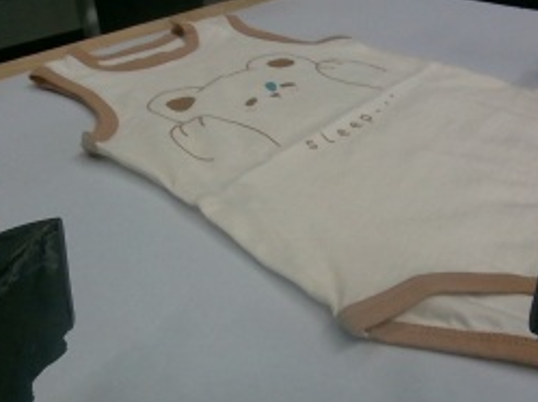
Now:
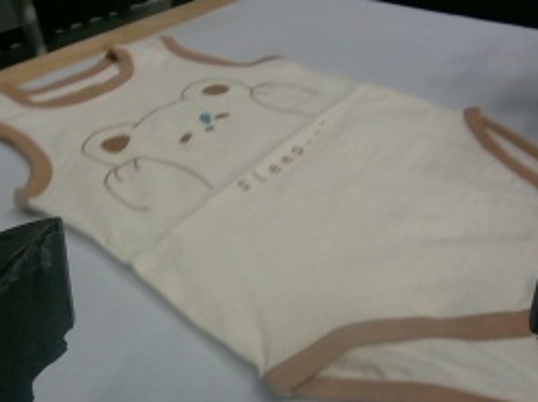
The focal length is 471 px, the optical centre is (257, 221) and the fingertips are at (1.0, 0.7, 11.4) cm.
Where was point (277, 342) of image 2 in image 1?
[351, 285]
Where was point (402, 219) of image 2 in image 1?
[482, 183]
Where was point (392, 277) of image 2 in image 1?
[473, 235]
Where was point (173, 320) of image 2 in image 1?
[241, 259]
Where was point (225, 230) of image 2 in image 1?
[293, 182]
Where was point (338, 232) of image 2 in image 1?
[412, 190]
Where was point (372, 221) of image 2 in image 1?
[449, 183]
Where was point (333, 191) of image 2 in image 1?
[406, 154]
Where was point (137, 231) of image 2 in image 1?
[203, 177]
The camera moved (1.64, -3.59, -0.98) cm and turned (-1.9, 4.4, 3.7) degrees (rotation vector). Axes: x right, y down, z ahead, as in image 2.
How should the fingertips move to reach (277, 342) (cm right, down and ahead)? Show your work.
Same point in image 1: (351, 285)
Lens distortion: small
With the camera's turn undone = (351, 285) rotated by (1.9, -4.4, -3.7) degrees = (317, 264)
Disparity in y = 264 - 342 = -78 px
Pixels from centre = 264 - 221 = 43 px
Depth = (focal length * move down - pixels from centre * move ahead) / disparity = (471 * (-3.59) - 43 * (-0.98)) / (-78) = (-1690.89 - (-42.14)) / (-78) = -1648.75 / (-78) = 21.1 cm
Right of the camera = (x - centre x) * depth / focal length = (277 - 257) * 21.1 / 471 = 0.9 cm
Down from the camera = (y - centre y) * depth / focal length = (342 - 221) * 21.1 / 471 = 5.4 cm
Offset = (right, down, depth) - fingertips = (0.9, 5.4, 21.1) - (1.0, 0.7, 11.4) = (-0.1, 4.7, 9.7) cm
Between the fingers? no
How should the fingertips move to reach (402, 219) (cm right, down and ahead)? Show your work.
Same point in image 1: (482, 183)
Lens distortion: small
With the camera's turn undone = (482, 183) rotated by (1.9, -4.4, -3.7) degrees = (437, 156)
Disparity in y = 156 - 219 = -63 px
Pixels from centre = 156 - 221 = -65 px
Depth = (focal length * move down - pixels from centre * move ahead) / disparity = (471 * (-3.59) - (-65) * (-0.98)) / (-63) = (-1690.89 - 63.7) / (-63) = -1754.59 / (-63) = 27.9 cm
Right of the camera = (x - centre x) * depth / focal length = (402 - 257) * 27.9 / 471 = 8.6 cm
Down from the camera = (y - centre y) * depth / focal length = (219 - 221) * 27.9 / 471 = -0.1 cm
Offset = (right, down, depth) - fingertips = (8.6, -0.1, 27.9) - (1.0, 0.7, 11.4) = (7.6, -0.8, 16.5) cm
Between the fingers? no
